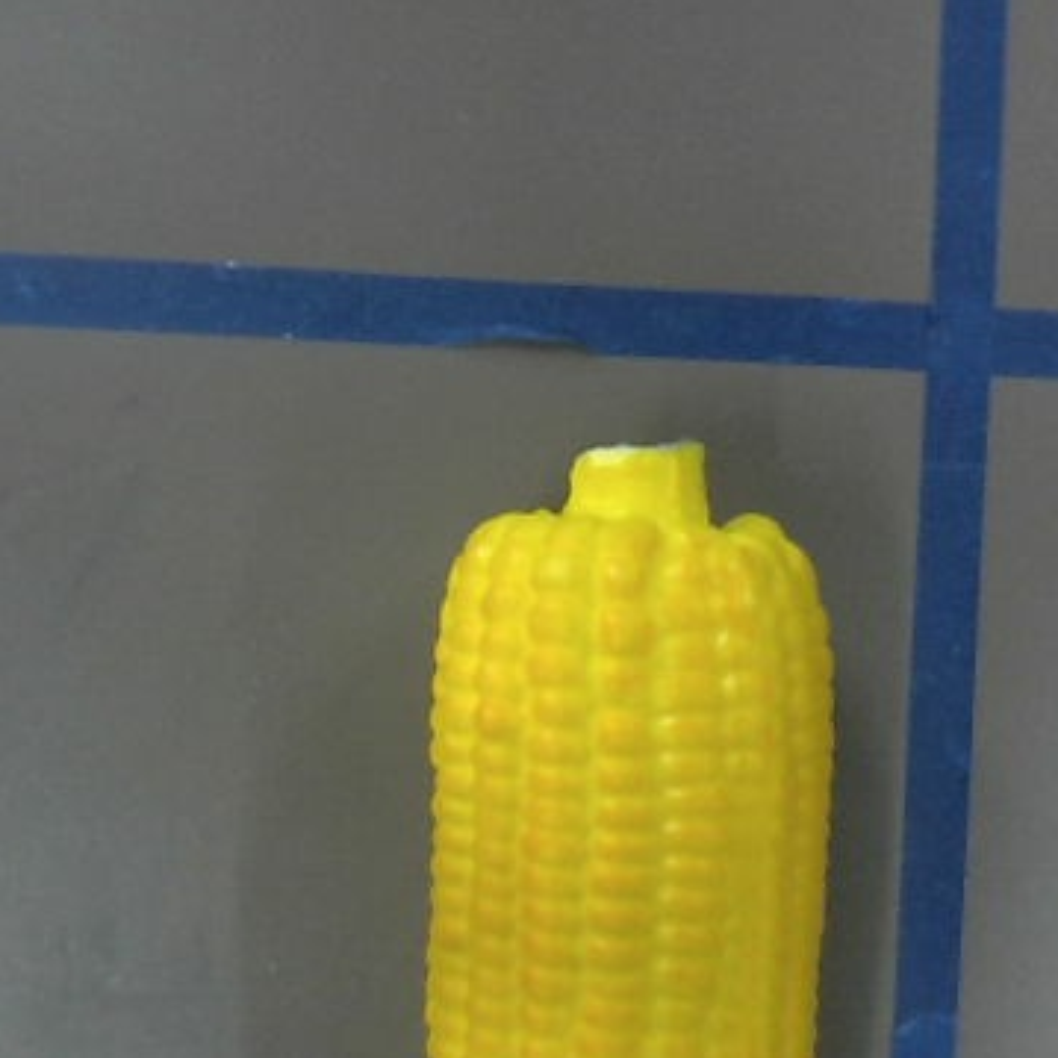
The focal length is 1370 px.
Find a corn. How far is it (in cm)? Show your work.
Location: (632, 661)
Endpoints: (435, 911), (821, 916)
Span in pixels = sqrt((821 - 435)^2 + (916 - 911)^2) = 386 px
Actual span ≈ 4.8 cm
Distance from the camera = focal length * actual span / span in pixels = 1370 * 4.8 / 386 = 17.0 cm
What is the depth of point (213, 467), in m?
0.19
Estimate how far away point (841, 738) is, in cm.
20.3
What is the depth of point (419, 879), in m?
0.20
